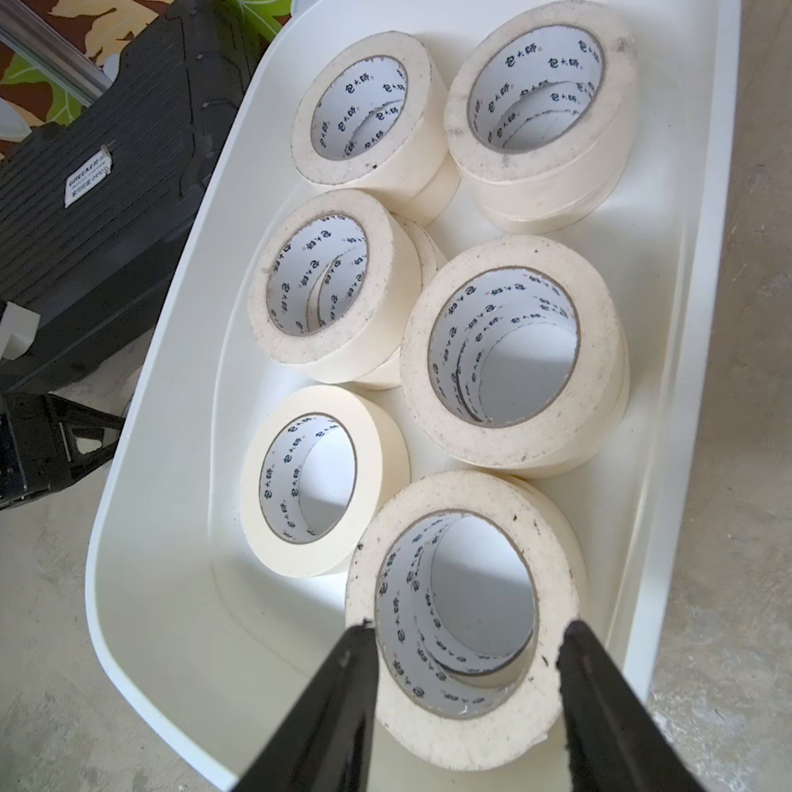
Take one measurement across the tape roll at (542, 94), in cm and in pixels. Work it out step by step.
Real span ≈ 11.3 cm
Edges: (445, 116), (637, 116)
Span in pixels = 637 - 445 = 192 px
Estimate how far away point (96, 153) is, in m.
0.439
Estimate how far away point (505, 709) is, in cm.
18.3
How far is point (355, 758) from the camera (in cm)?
8.1
